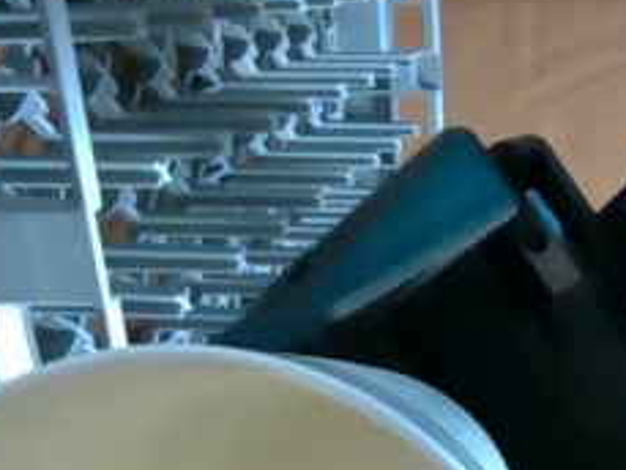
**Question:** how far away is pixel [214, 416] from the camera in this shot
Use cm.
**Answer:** about 13.1cm

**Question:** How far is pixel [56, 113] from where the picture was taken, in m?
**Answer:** about 0.320m

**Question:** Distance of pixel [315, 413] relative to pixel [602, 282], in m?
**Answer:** about 0.068m

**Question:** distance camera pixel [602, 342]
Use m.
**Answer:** about 0.159m

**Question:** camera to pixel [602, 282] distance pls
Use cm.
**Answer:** about 16.6cm

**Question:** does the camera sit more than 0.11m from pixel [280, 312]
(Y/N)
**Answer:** Y

